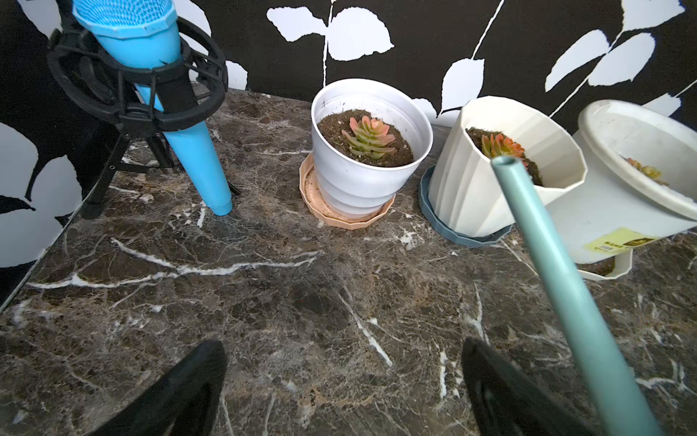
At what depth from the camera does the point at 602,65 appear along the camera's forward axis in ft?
1.309

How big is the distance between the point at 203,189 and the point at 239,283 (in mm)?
100

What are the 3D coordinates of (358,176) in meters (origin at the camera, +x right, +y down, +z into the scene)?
(0.016, -0.031, 0.230)

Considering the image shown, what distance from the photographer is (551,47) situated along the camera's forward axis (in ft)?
1.266

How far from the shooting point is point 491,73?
0.421m

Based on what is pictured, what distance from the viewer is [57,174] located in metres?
0.297

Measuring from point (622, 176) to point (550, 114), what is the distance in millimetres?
308

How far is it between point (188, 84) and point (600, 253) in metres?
0.470

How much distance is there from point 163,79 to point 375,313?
26.0 cm

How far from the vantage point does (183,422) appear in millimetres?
78

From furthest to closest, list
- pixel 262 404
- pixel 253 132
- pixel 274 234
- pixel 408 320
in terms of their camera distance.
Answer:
pixel 253 132 → pixel 274 234 → pixel 408 320 → pixel 262 404

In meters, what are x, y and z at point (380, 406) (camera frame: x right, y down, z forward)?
(0.036, 0.166, 0.223)

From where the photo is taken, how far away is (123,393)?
8.01 inches

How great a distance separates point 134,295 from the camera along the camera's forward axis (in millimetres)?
243

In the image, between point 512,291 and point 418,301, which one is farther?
point 512,291

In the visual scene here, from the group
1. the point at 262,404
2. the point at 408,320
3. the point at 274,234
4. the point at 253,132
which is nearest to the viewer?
the point at 262,404

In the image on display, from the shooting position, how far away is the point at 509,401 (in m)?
0.070

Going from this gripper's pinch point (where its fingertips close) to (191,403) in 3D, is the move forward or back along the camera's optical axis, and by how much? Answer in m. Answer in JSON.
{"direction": "back", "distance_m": 0.018}

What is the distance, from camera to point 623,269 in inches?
13.29

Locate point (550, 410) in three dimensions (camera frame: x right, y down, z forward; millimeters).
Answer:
(51, 46, 60)

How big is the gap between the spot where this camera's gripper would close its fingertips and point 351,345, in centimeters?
16.9

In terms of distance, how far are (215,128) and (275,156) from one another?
0.108 meters

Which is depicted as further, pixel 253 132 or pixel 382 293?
pixel 253 132

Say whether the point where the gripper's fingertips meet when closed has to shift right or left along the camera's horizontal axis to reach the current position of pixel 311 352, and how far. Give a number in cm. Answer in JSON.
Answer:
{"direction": "left", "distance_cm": 3.0}

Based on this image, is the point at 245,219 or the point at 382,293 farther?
the point at 245,219

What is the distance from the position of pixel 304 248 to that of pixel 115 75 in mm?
210

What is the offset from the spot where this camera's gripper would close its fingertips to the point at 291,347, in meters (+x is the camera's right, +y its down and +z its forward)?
(-0.049, 0.073, 0.143)
